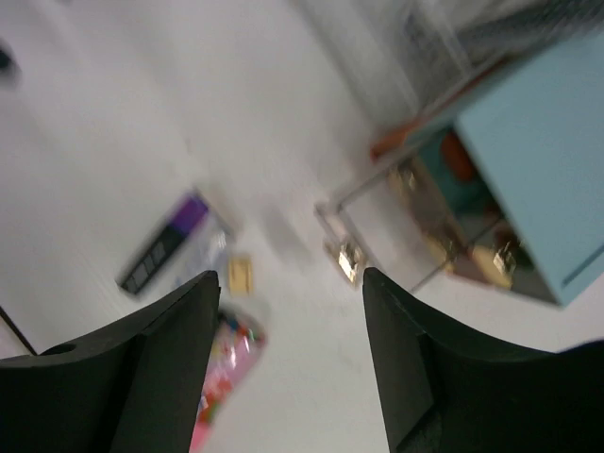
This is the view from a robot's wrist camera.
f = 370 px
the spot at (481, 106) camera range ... 9.4in
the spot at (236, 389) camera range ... 14.3in
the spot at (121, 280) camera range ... 13.1in
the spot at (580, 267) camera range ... 10.5in
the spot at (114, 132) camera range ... 12.8in
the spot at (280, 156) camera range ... 14.1in
